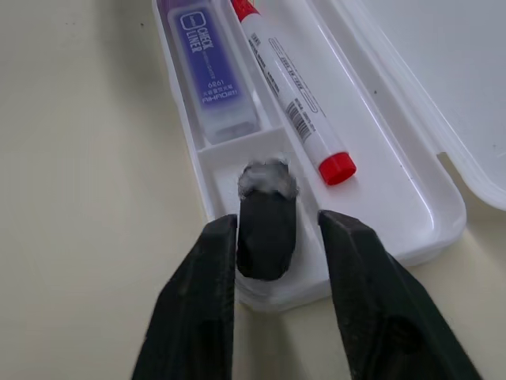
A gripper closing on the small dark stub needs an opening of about 1.9cm.
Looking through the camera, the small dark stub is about 9.9cm away.
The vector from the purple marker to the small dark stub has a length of 8.3cm.
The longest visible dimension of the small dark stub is 4.0cm.
